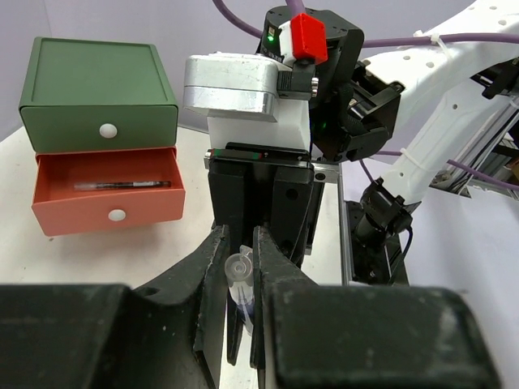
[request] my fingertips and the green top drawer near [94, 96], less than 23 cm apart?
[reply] No
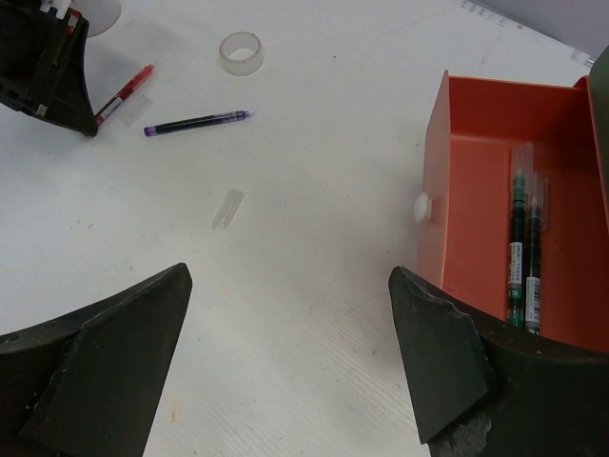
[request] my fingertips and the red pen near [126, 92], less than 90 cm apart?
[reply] Yes
